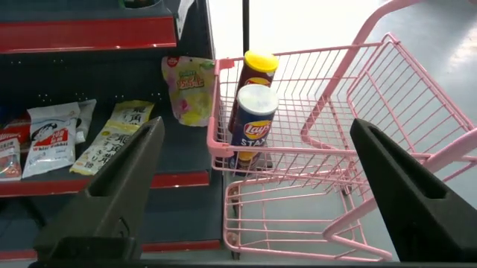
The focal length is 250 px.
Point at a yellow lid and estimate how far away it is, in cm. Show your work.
Pixel: (262, 62)
Edge pixels: (244, 59), (277, 64)
Span in pixels = sqrt((277 - 244)^2 + (64 - 59)^2) = 33 px
Actual span ≈ 6.6 cm
Depth = focal length * actual span / span in pixels = 250 * 6.6 / 33 = 50.0 cm
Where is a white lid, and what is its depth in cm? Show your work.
Pixel: (257, 99)
Edge pixels: (237, 99), (278, 99)
Span in pixels = 278 - 237 = 41 px
Actual span ≈ 6.8 cm
Depth = focal length * actual span / span in pixels = 250 * 6.8 / 41 = 41.5 cm
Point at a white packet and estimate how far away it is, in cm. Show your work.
Pixel: (54, 118)
Edge pixels: (30, 138), (74, 141)
Span in pixels = sqrt((74 - 30)^2 + (141 - 138)^2) = 44 px
Actual span ≈ 12.2 cm
Depth = focal length * actual span / span in pixels = 250 * 12.2 / 44 = 69.3 cm
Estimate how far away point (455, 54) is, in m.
2.01
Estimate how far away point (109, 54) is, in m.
0.71
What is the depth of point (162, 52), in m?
0.72
